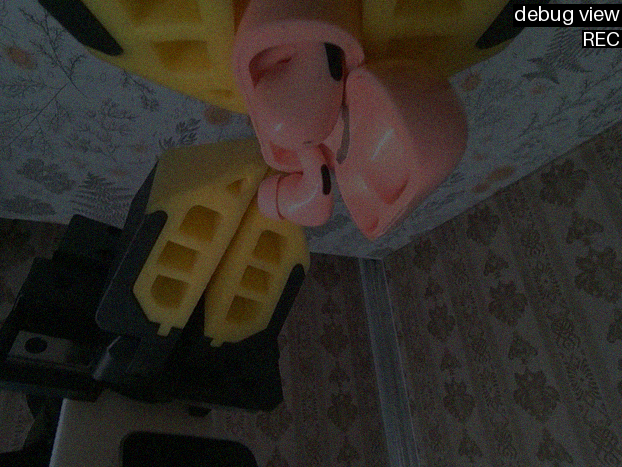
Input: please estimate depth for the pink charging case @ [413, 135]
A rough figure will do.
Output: 5 cm.
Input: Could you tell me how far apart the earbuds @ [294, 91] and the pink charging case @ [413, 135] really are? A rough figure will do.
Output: 2 cm.
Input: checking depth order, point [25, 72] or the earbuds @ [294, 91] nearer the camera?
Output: The earbuds @ [294, 91].
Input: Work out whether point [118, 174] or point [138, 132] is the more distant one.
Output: Point [118, 174].
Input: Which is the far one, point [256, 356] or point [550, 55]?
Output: Point [550, 55].
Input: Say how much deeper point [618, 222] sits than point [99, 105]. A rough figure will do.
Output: 12 cm.
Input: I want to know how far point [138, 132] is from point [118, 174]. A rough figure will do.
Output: 9 cm.
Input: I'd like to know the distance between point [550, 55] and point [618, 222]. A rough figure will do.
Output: 26 cm.
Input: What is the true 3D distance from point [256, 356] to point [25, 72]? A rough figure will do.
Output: 34 cm.
